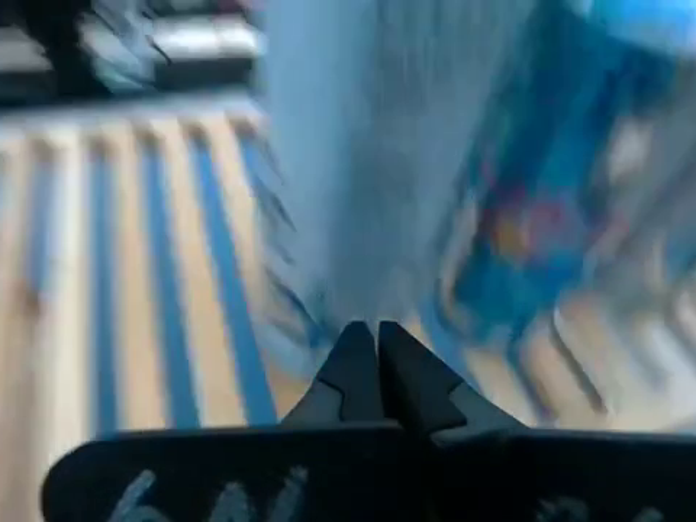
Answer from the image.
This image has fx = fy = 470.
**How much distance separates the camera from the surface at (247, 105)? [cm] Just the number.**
28.7

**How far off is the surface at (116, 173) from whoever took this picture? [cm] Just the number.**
24.6

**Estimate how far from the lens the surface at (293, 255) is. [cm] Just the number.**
13.2

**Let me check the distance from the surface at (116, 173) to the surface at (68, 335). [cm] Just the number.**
10.1

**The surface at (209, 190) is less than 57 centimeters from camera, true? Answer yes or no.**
Yes.

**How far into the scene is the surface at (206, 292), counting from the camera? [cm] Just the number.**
20.3

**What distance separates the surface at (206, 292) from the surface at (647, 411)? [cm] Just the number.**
18.7

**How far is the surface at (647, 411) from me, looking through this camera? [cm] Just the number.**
18.6

